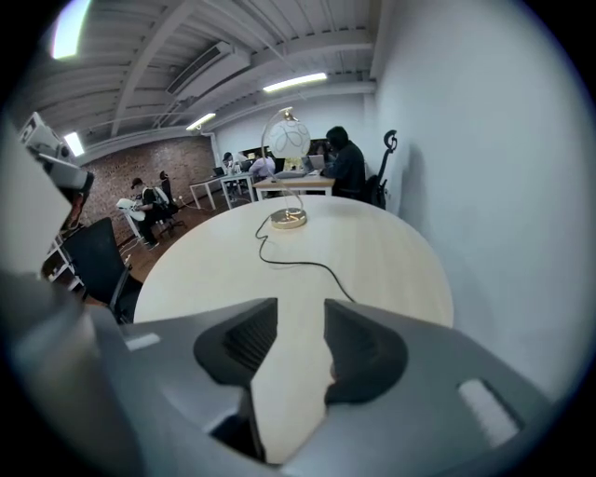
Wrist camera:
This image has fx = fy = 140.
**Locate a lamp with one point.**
column 284, row 140

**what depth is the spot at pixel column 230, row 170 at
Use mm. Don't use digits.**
two thousand five hundred eighty-one millimetres

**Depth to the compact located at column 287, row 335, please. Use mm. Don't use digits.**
can't see any compact

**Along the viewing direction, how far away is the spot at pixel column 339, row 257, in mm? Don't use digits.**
three hundred sixty millimetres

